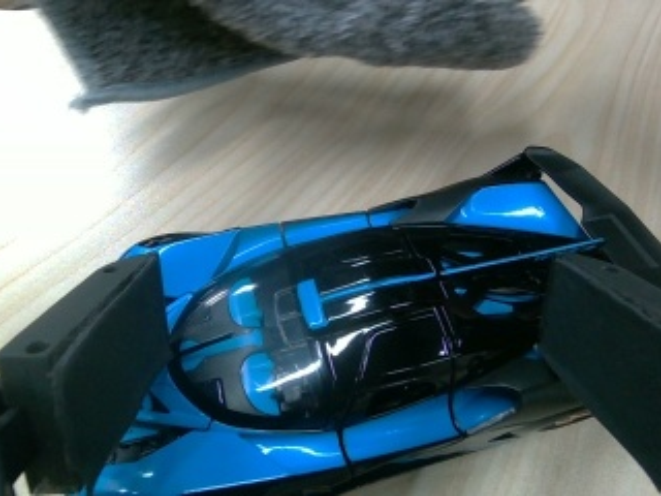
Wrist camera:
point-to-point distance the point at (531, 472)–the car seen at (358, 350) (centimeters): 5.8
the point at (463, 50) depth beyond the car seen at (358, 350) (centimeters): 4.4
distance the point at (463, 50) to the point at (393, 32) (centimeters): 2.4
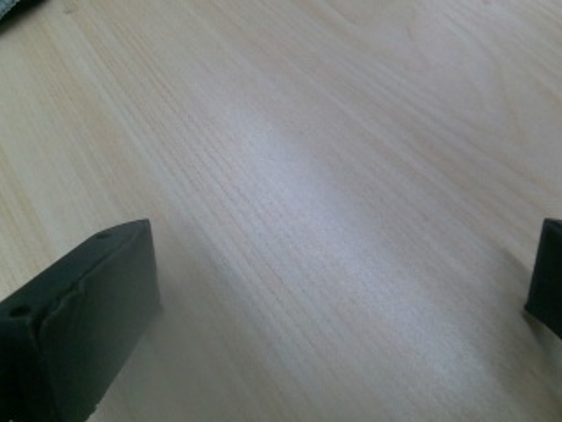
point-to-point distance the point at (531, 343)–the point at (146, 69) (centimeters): 14.4
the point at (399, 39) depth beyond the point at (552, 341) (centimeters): 4.9
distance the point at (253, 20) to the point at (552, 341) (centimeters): 14.2
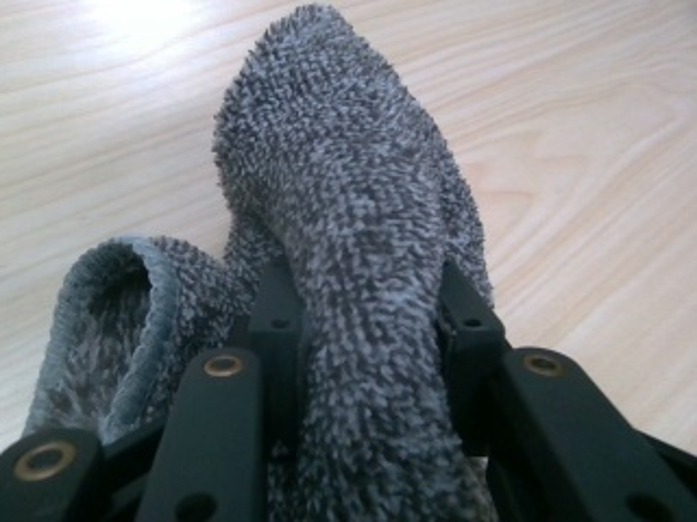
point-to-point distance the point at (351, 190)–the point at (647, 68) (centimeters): 25.6
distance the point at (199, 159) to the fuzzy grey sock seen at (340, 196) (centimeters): 9.7
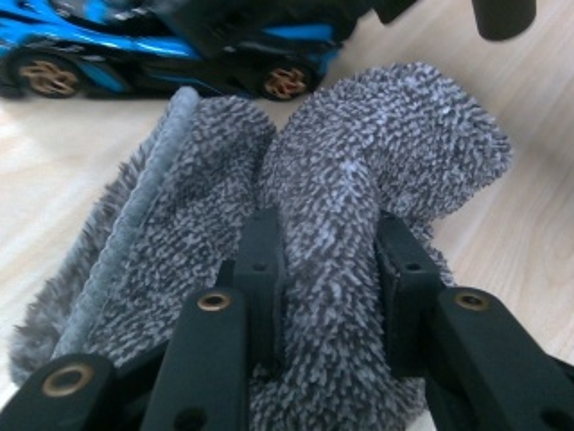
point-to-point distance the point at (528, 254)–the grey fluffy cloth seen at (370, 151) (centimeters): 12.3
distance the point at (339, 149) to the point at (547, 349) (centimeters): 13.0
